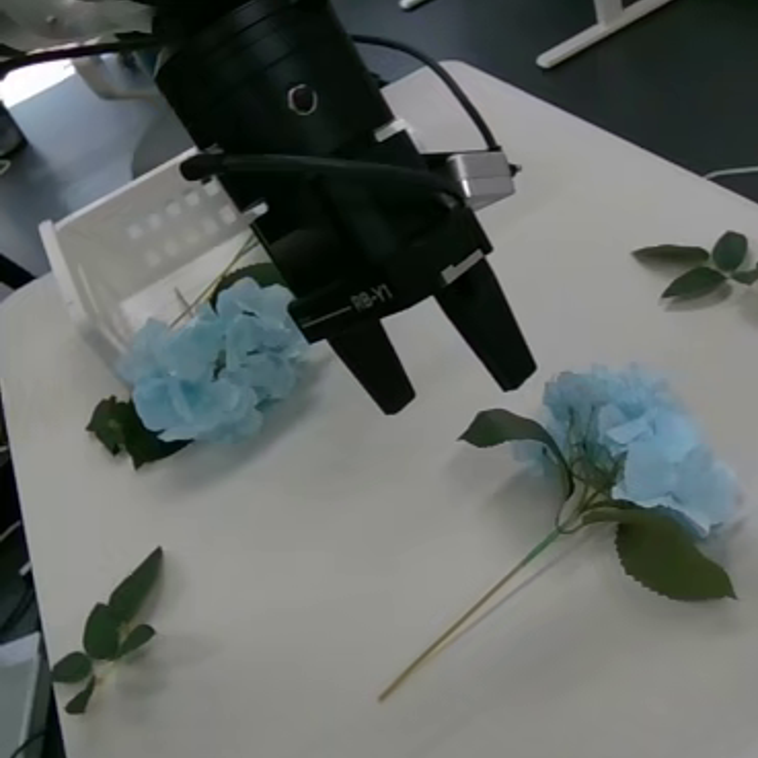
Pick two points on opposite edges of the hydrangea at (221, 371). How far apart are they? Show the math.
Physical size ≈ 11.4 cm
Edge pixels: (195, 314), (250, 434)
Size in pixels = √((250 − 195)² + (434 − 314)²) = 132 px
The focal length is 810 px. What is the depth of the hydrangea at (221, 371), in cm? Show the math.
Depth = focal length × physical size ÷ size in pixels = 810 × 11.4 ÷ 132 = 70.0 cm
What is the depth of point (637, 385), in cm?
54.1
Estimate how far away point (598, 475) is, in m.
0.563
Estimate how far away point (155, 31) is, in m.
0.341
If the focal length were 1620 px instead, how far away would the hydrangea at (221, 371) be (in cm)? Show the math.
Depth = focal length × physical size ÷ size in pixels = 1620 × 11.4 ÷ 132 = 139.9 cm
